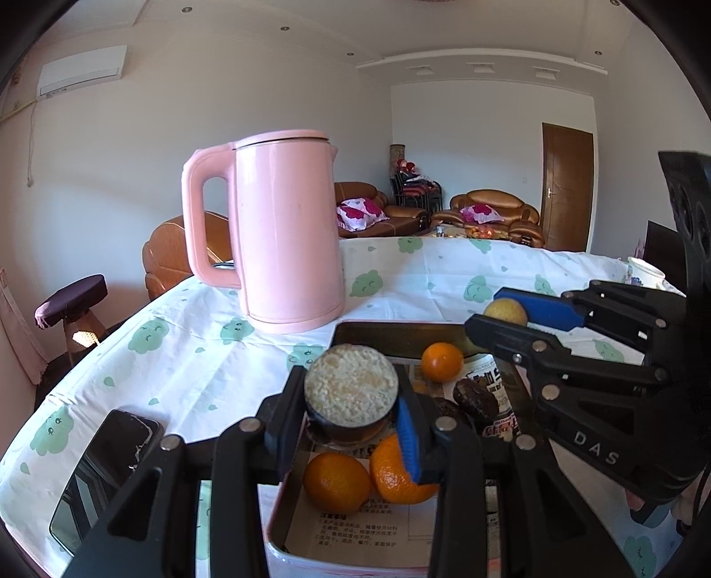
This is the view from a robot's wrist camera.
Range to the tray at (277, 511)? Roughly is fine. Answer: Depth: 0.09 m.
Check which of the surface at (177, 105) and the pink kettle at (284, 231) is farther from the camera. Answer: I think the surface at (177, 105).
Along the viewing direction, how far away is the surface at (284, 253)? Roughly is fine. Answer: The surface at (284, 253) sits about 0.29 m away.
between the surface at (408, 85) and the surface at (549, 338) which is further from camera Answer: The surface at (408, 85), I'd say.
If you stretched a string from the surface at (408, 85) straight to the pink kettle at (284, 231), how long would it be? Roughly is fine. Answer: Around 5.04 m, point to point.
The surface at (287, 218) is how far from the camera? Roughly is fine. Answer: Somewhere near 0.27 m.
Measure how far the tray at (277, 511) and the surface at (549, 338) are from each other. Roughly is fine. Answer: approx 0.14 m
